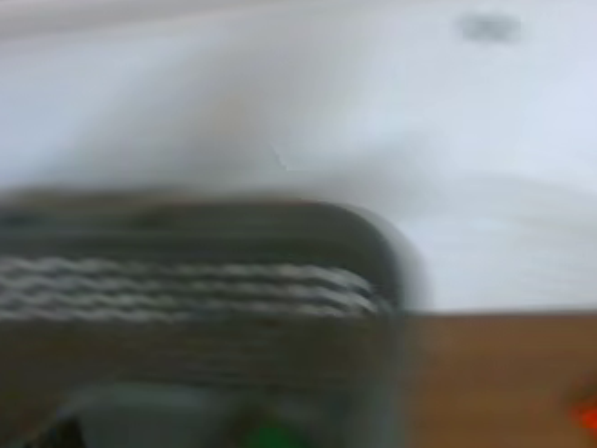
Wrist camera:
### Is point (x=276, y=222) more distant from the camera than 0.87 metres?
[A] Yes [B] No
[B] No

### How far back from the lens is point (x=205, y=131)?
[A] 0.421 metres [B] 0.223 metres [C] 0.794 metres [D] 1.499 metres
[A] 0.421 metres

### How far is point (x=164, y=53) from where the picture was taken?
[A] 0.541 metres [B] 0.370 metres
[B] 0.370 metres

### what depth is point (x=568, y=24) at
[A] 0.105 metres [B] 0.293 metres [C] 0.176 metres
[B] 0.293 metres

### What is the distance between the camera and point (x=33, y=100)?
[A] 1.503 metres [B] 0.429 metres [C] 0.229 metres [D] 0.803 metres
[B] 0.429 metres

### Can you tell how far point (x=527, y=272) is from the camera?
[A] 0.498 metres [B] 0.251 metres
[A] 0.498 metres

### how far away is point (x=452, y=211) from the camera in this shot
[A] 0.443 metres [B] 0.774 metres [C] 0.254 metres
[A] 0.443 metres

